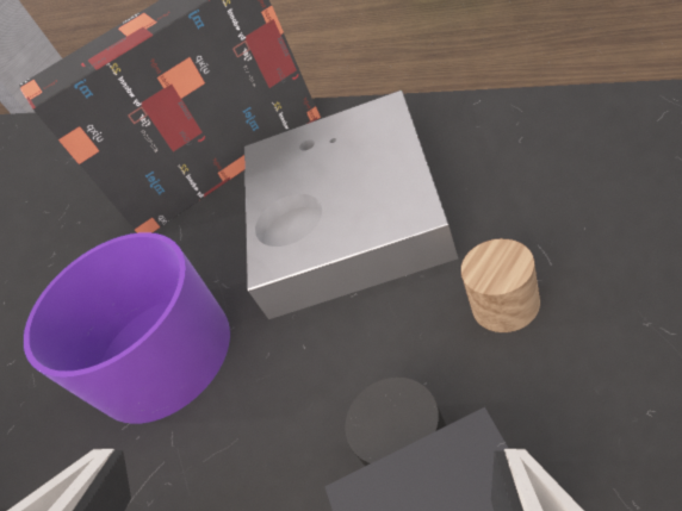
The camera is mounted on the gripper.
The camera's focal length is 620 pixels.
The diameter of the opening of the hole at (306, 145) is 13 millimetres.
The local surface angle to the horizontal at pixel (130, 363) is 88 deg.
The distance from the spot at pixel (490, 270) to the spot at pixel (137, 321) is 279 millimetres.
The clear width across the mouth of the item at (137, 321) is 108 millimetres.
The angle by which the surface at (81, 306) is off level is 87 deg.
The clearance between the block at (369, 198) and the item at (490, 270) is 32 millimetres.
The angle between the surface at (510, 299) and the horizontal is 90 deg.
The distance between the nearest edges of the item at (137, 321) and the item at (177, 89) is 84 millimetres.
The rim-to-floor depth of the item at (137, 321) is 67 millimetres.
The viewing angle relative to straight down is 46 deg.
